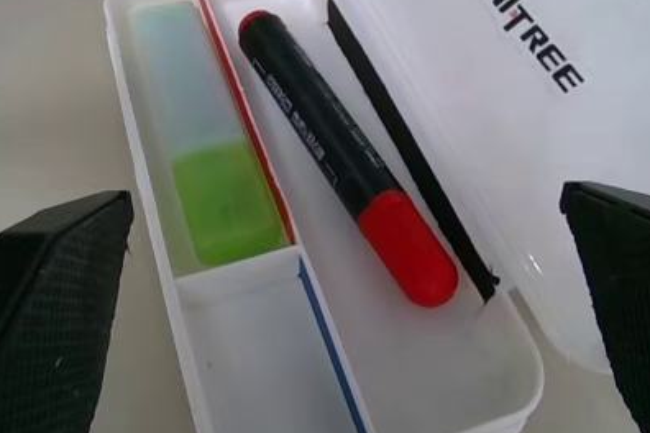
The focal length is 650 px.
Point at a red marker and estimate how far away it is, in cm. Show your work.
Location: (340, 153)
Edge pixels: (324, 174), (370, 143)
Apparent span = √((370 − 324)² + (174 − 143)²) = 55 px
True span ≈ 1.8 cm
Distance = focal length × true span / apparent span = 650 × 1.8 / 55 = 21.3 cm
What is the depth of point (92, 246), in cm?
8.5
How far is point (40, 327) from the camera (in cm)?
6.8
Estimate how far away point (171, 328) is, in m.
0.173
